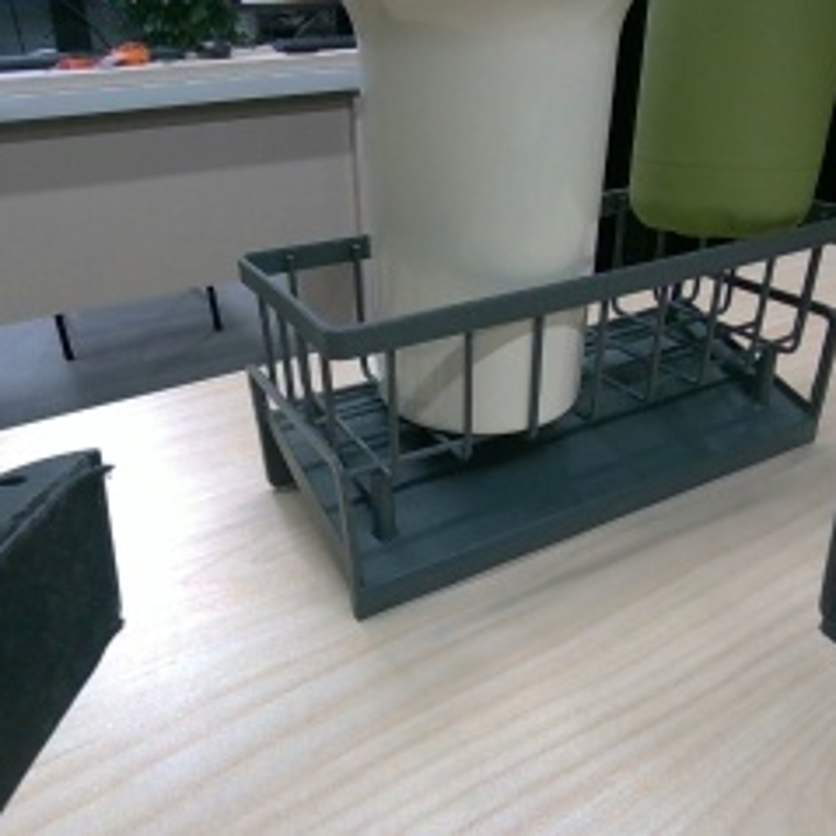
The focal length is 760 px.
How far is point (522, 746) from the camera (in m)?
0.205
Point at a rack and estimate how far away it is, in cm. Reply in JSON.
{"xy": [438, 501], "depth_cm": 27.4}
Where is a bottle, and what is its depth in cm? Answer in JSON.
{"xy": [739, 57], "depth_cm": 25.8}
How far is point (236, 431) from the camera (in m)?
0.370
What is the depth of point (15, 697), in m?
0.072
